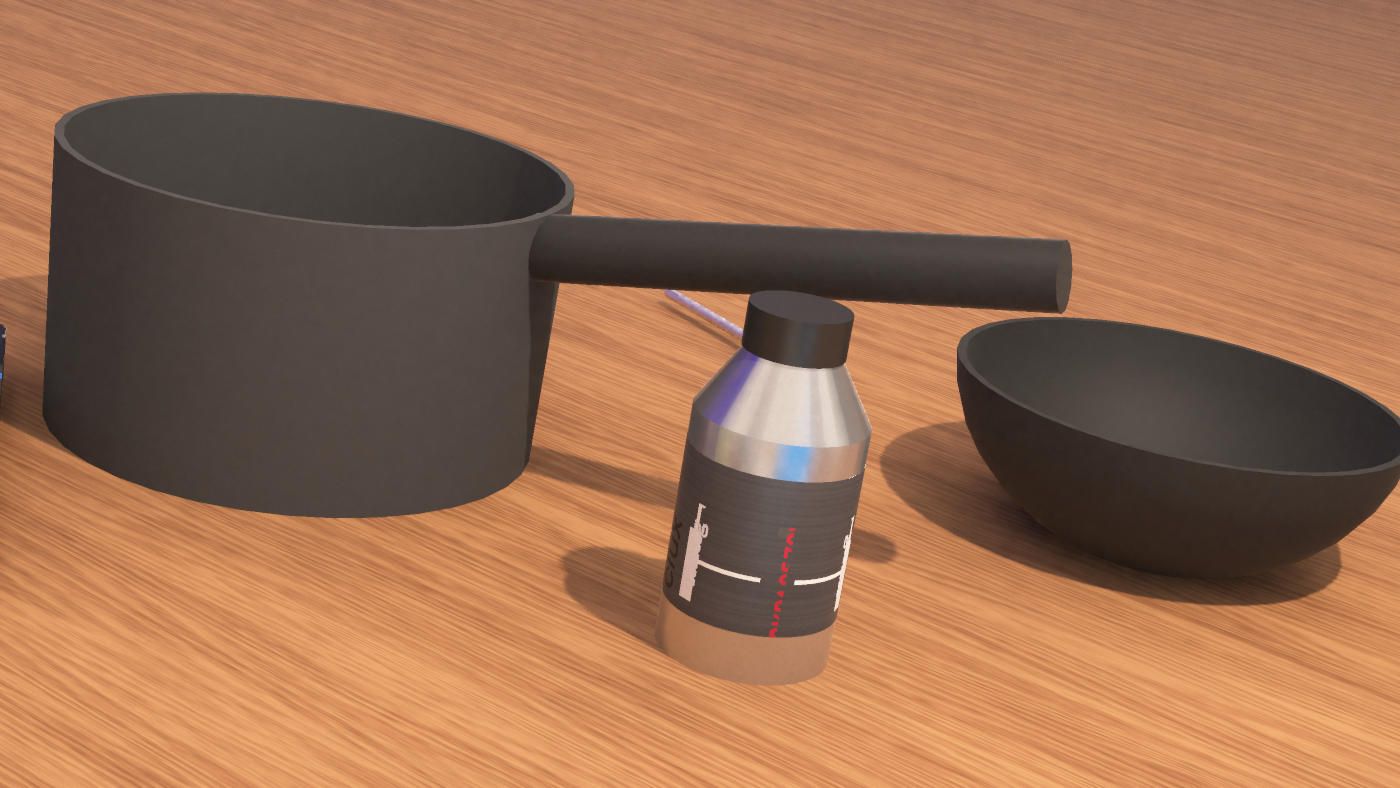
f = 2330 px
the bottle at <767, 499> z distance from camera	64 centimetres
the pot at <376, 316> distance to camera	71 centimetres
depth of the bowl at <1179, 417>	88 centimetres
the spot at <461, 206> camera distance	85 centimetres
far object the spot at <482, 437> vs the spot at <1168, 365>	The spot at <1168, 365>
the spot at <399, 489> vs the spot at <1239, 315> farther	The spot at <1239, 315>
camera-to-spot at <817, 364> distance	64 centimetres
